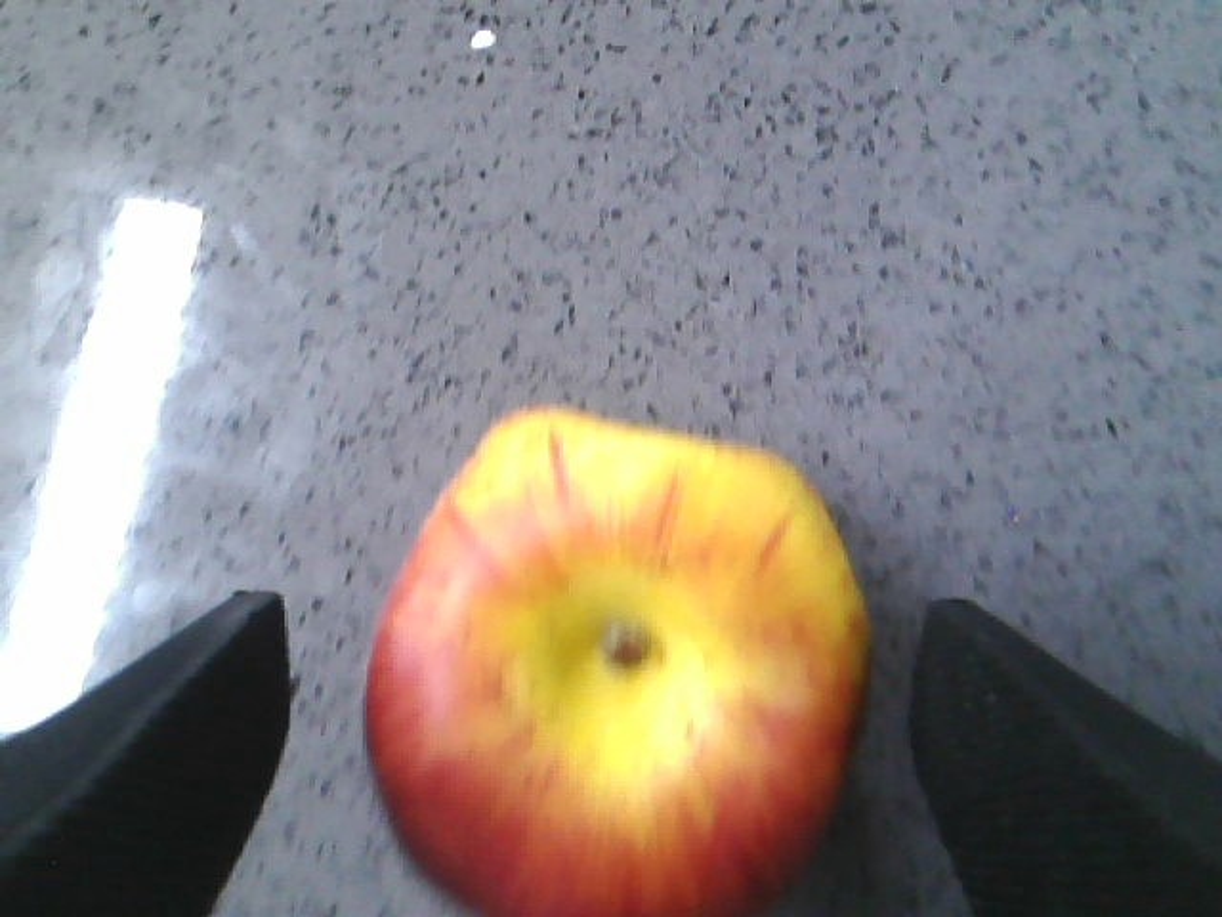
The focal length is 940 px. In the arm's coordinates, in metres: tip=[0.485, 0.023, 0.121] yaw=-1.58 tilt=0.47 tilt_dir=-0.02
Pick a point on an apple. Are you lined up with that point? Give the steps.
Apple: pixel (617, 667)
Going straight down, the gripper lands at: (608, 657)
Error right in the image ~ 0.001 m
Error up in the image ~ -0.001 m
Image right, in the arm's axes = (cos(yaw), sin(yaw)) = (cos(-1.58), sin(-1.58)) = (-0.009, -1.000)
Image up, in the arm's axes = (-sin(yaw), cos(yaw)) = (1.000, -0.009)
Move = error right * image right + error up * image up = 0.001 * (-0.009, -1.000) + (-0.001) * (1.000, -0.009) = (-0.001, -0.001) m
Goal = tip + move = (0.485, 0.023) + (-0.001, -0.001) = (0.484, 0.022) m
Length of the move = sqrt((-0.001)**2 + (-0.001)**2) = 0.001 m
Lined up (within 0.02 m)? 0.001 < 0.02, so yes
